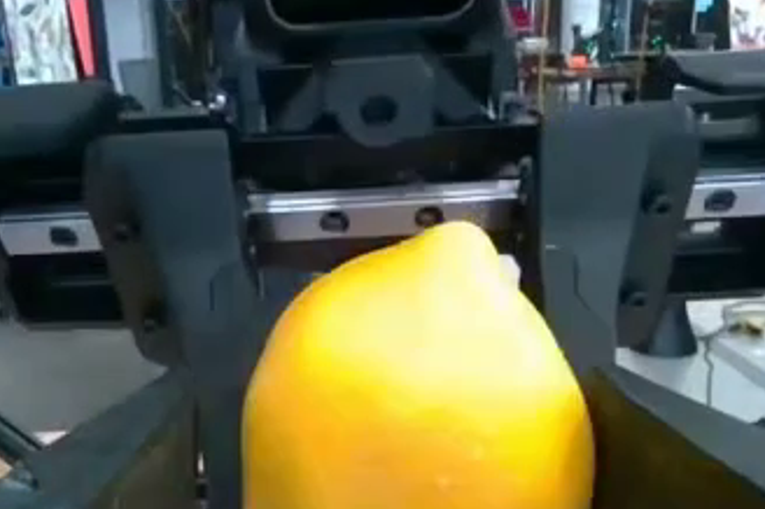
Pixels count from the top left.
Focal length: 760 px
(1) how far is the lemon off the gripper centerline, left or right?
Solution: right by 4 mm
